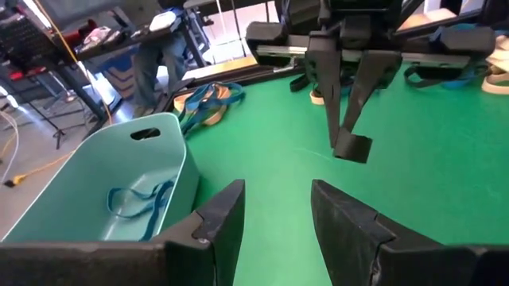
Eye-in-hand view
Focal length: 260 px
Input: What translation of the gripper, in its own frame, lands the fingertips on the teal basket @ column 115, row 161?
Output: 0.266 m to the left / 0.130 m down / 0.327 m forward.
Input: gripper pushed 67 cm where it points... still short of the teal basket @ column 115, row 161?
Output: No.
